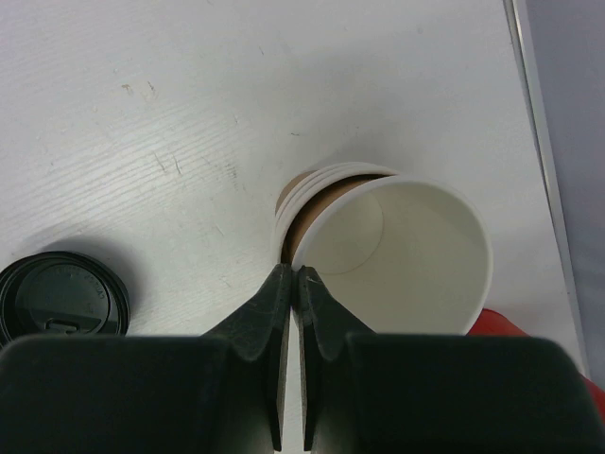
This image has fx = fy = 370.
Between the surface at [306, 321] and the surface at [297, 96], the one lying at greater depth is the surface at [297, 96].
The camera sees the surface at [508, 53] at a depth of 28.1 centimetres.
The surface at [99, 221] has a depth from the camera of 26.9 centimetres.
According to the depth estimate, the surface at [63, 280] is 26.2 centimetres from the camera.
